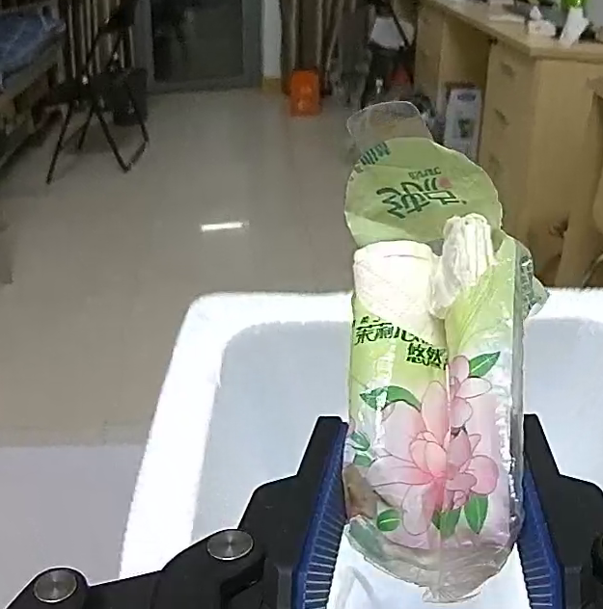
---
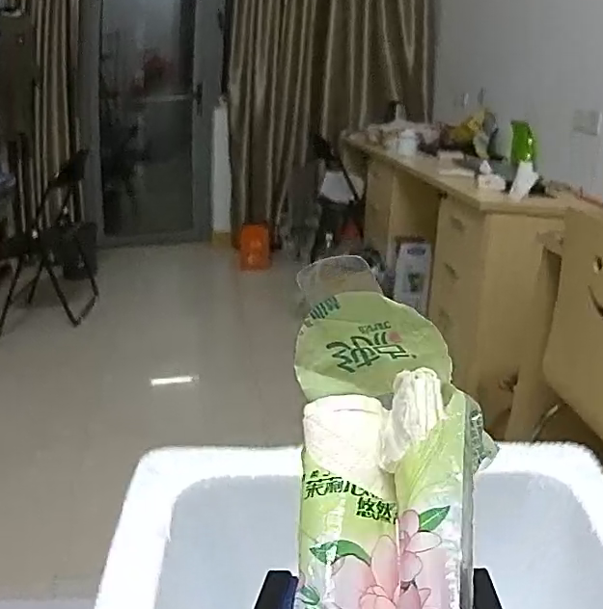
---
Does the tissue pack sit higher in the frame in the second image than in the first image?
No.

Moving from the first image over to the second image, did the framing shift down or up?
Up.

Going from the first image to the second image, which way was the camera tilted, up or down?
Up.

